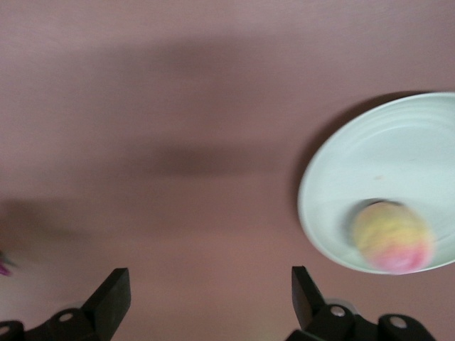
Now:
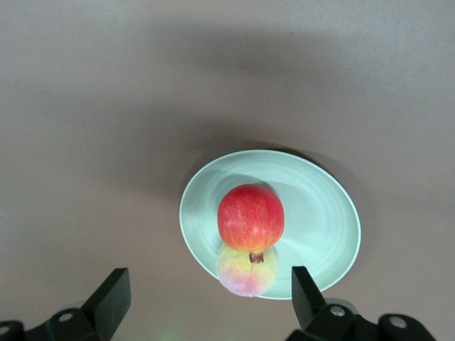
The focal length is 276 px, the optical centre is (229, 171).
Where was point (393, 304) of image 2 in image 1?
out of view
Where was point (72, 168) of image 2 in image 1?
[147, 193]
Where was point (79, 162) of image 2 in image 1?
[156, 182]
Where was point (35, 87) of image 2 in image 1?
[89, 108]
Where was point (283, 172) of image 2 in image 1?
[419, 121]
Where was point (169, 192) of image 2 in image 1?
[274, 185]
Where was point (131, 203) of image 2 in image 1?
[226, 213]
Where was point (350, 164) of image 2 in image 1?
out of view
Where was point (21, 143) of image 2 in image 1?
[79, 181]
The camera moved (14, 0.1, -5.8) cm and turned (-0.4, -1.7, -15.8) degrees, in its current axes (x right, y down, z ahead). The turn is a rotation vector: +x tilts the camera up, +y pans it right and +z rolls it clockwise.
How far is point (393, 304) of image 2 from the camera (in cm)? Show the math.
In image 1: out of view, so can't triangulate
Depth by eye ≈ 36.3 cm
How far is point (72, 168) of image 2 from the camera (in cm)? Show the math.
In image 1: (147, 193)
Lens distortion: small
With the camera's turn undone = (147, 193) rotated by (0.4, 1.7, 15.8) degrees = (153, 169)
Shift in x = 153 - 72 = 81 px
Pixels from centre = 153 - 229 = -76 px
Depth = (focal length * move right - pixels from centre * move ahead) / shift = (276 * 14 - (-76) * (-5.8)) / 81 = (3864 - 440.8) / 81 = 3423.2 / 81 = 42.3 cm
